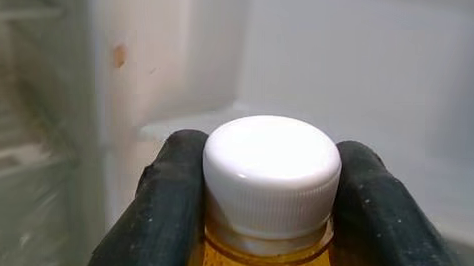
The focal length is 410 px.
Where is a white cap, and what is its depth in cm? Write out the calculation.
Location: (271, 167)
Endpoints: (207, 186), (336, 186)
Apparent size = 336 - 207 = 129 px
Real size ~ 2.5 cm
Distance = focal length * real size / apparent size = 410 * 2.5 / 129 = 7.9 cm
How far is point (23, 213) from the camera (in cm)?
51.2
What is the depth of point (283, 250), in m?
0.08
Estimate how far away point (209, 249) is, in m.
0.08
